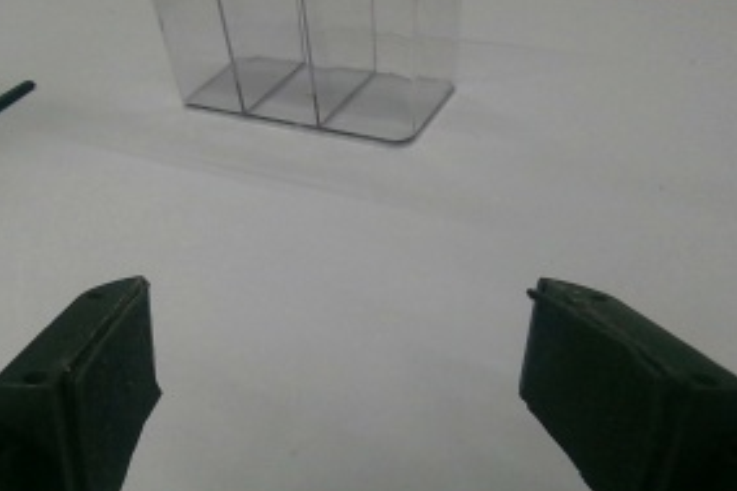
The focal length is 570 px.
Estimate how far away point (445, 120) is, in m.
0.247
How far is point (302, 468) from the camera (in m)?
0.146
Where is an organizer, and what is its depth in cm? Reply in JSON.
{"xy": [325, 61], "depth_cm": 22.5}
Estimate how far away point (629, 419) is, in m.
0.076
